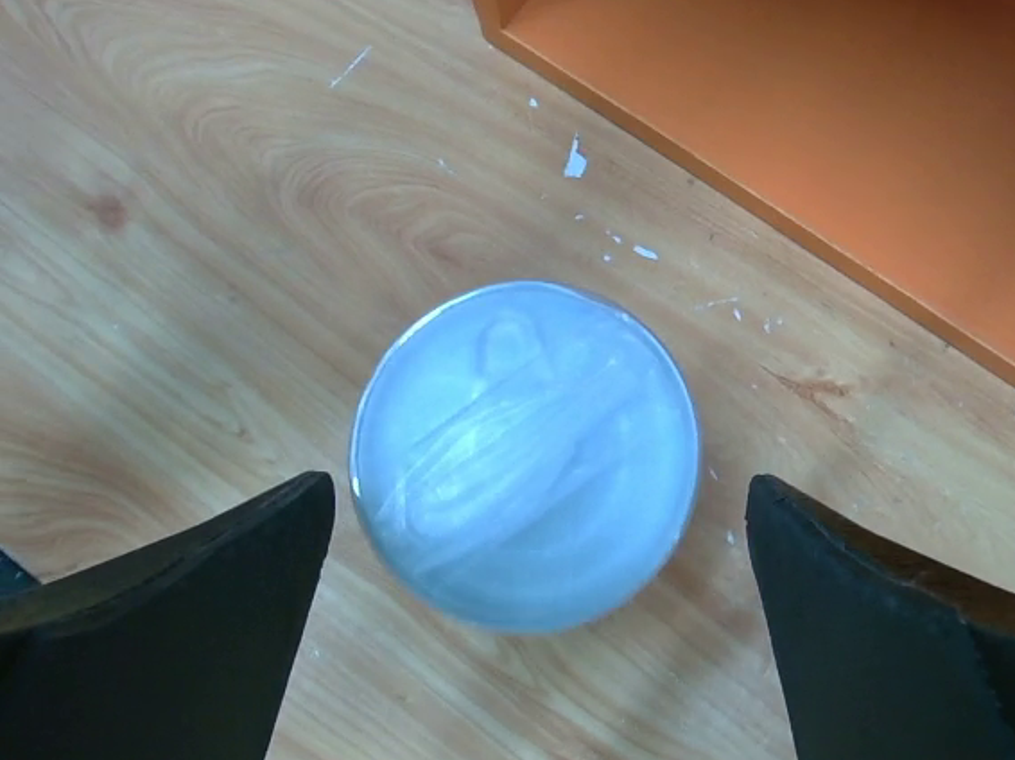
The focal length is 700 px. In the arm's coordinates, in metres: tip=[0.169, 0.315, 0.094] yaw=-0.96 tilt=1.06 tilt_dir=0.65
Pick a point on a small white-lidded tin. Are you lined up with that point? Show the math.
Small white-lidded tin: pixel (526, 443)
Spot straight below the gripper: (536, 494)
Offset right in the picture ≈ -0.001 m
Offset up in the picture ≈ 0.011 m
Picture right, in the arm's axes = (cos(yaw), sin(yaw)) = (cos(-0.96), sin(-0.96)) = (0.574, -0.819)
Picture up, in the arm's axes = (-sin(yaw), cos(yaw)) = (0.819, 0.574)
Move = offset right × picture right + offset up × picture up = -0.001 × (0.574, -0.819) + 0.011 × (0.819, 0.574) = (0.008, 0.007) m
New position = tip + move = (0.169, 0.315) + (0.008, 0.007) = (0.177, 0.322) m
Length of the move = √(0.008² + 0.007²) = 0.011 m
Lined up (within 0.02 m)? 0.011 < 0.02, so yes
